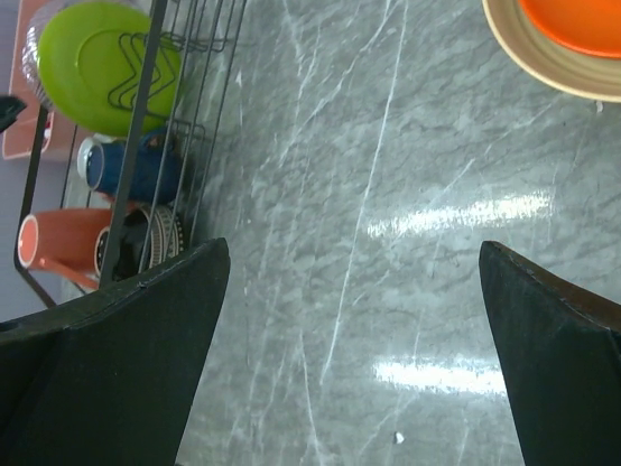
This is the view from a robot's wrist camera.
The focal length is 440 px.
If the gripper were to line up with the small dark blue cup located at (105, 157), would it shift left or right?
left
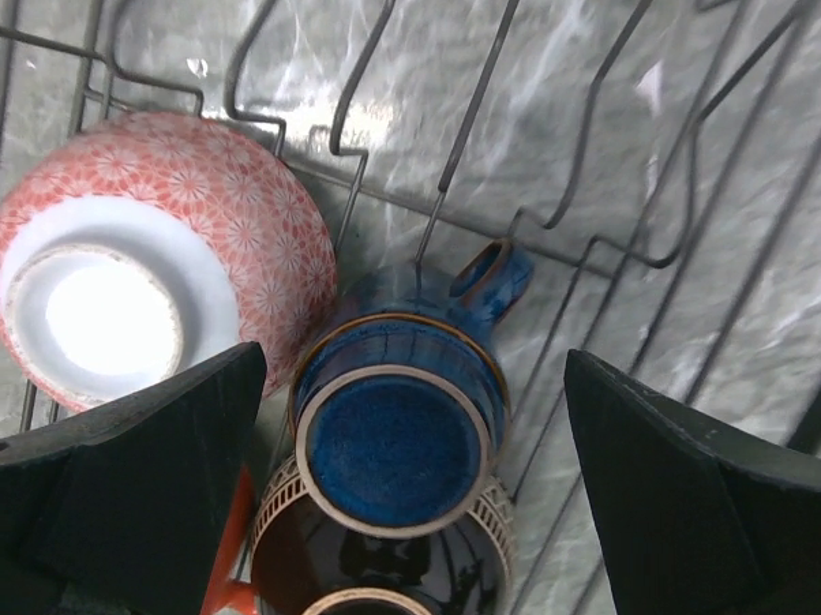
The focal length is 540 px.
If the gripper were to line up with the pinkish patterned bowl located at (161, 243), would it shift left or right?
left
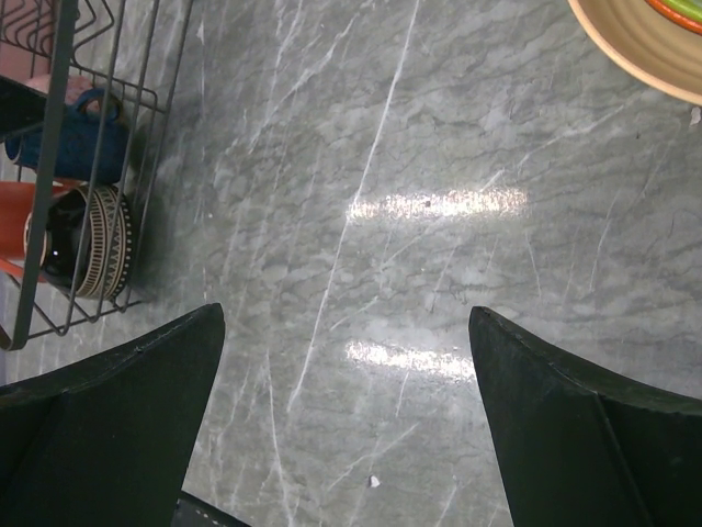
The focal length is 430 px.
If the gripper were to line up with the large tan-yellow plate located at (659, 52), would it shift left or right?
right
